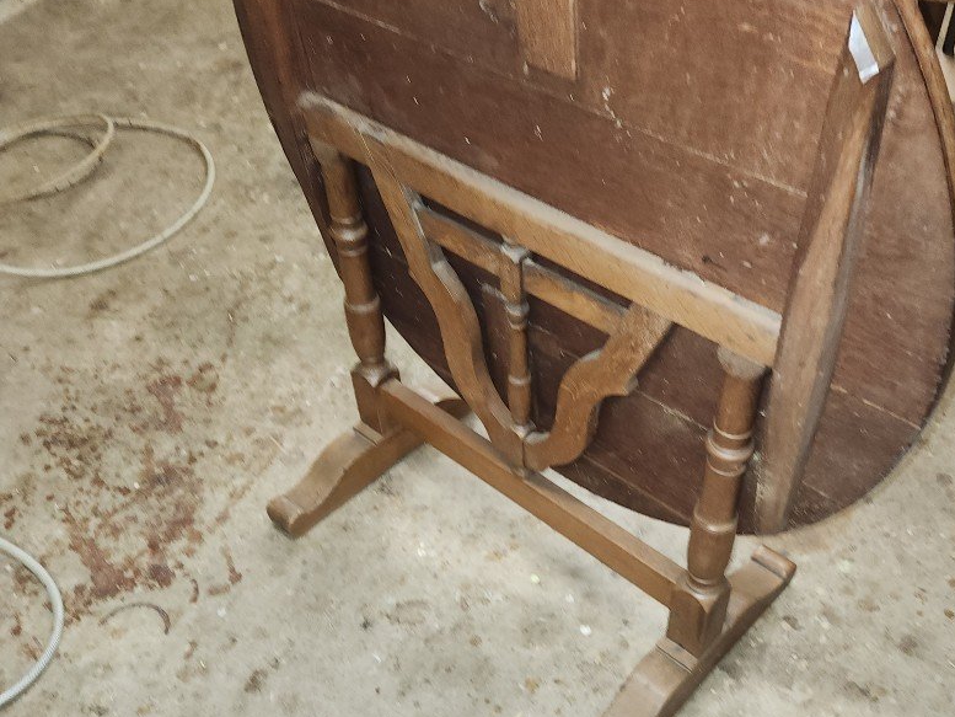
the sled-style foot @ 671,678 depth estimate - 1.9 m
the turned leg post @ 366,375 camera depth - 2.1 m
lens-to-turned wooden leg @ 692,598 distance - 1.8 m
